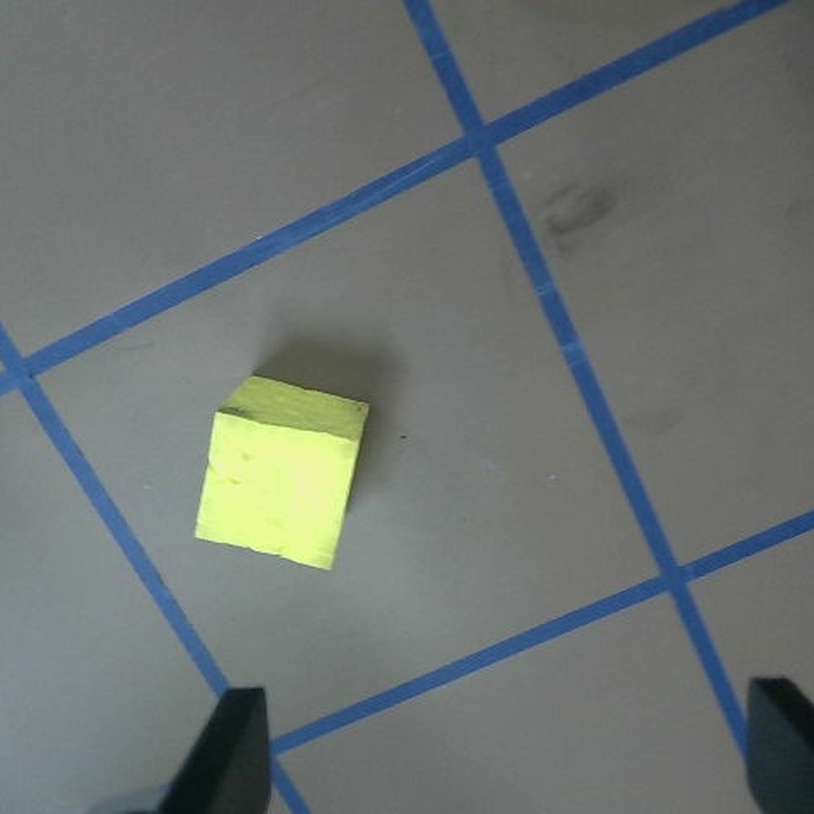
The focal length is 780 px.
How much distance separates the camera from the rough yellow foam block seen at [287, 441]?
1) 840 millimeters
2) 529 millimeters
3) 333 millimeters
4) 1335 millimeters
3)
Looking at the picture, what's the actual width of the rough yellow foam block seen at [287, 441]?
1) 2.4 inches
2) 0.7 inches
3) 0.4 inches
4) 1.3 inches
1)
